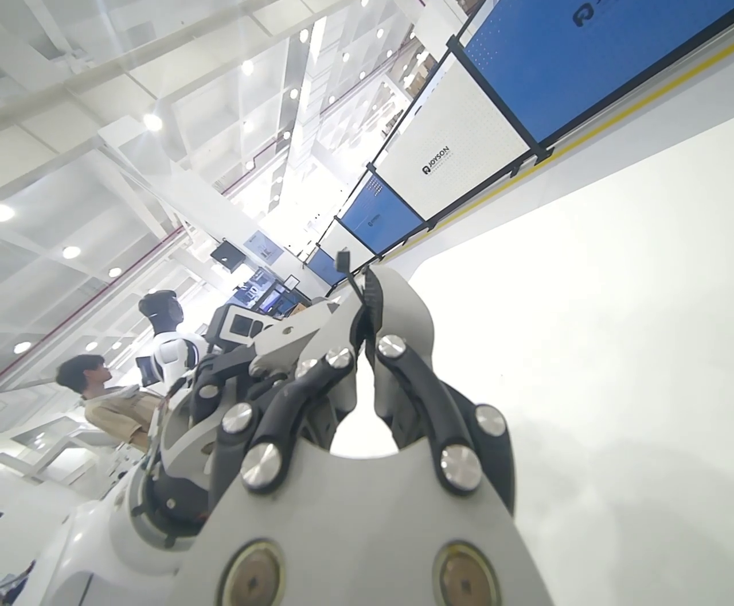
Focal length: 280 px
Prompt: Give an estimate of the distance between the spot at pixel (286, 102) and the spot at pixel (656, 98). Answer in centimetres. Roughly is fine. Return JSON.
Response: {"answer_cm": 709}

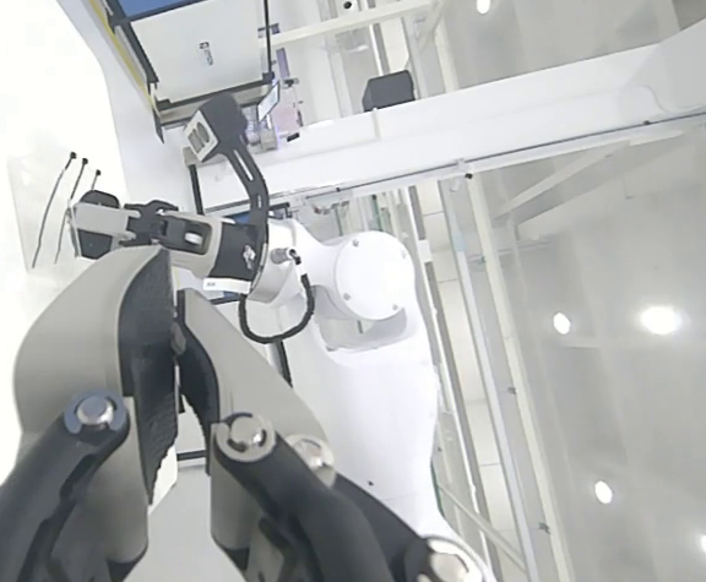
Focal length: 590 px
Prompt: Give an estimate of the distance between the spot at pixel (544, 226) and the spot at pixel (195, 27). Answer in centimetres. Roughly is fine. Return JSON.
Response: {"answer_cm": 300}

